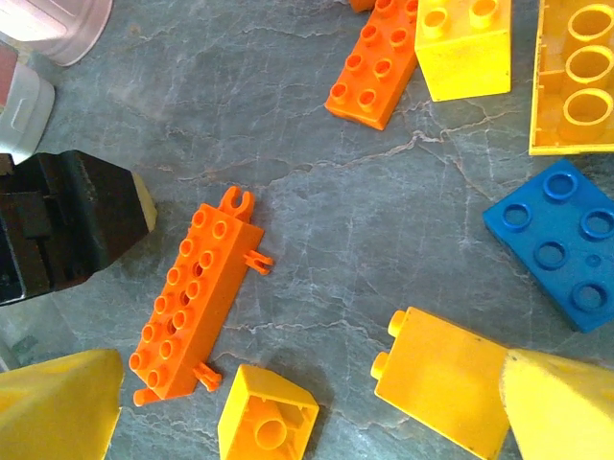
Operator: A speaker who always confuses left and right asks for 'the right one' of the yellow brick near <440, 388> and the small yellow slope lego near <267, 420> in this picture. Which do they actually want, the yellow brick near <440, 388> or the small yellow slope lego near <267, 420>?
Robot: The small yellow slope lego
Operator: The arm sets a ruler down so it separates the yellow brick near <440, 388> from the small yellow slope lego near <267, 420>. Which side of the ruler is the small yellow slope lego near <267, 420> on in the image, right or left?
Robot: Left
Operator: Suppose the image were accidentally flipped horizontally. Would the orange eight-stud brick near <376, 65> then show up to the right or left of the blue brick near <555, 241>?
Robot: Right
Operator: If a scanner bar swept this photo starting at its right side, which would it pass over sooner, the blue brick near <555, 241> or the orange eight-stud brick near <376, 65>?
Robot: The blue brick
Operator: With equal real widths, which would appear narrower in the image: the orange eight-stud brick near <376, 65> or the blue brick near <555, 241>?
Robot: The orange eight-stud brick
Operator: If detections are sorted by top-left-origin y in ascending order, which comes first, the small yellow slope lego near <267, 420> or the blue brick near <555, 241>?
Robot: The blue brick
